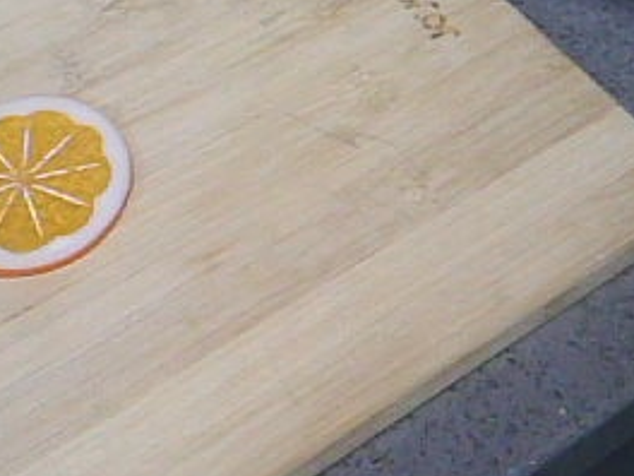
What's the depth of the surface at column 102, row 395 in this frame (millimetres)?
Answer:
298 millimetres
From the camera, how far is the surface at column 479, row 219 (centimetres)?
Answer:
32.4 centimetres
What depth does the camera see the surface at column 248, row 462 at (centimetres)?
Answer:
29.0 centimetres
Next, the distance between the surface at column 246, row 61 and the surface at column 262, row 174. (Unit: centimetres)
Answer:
4.2 centimetres
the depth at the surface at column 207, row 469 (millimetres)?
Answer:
289 millimetres
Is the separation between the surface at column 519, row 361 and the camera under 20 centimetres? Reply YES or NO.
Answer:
NO
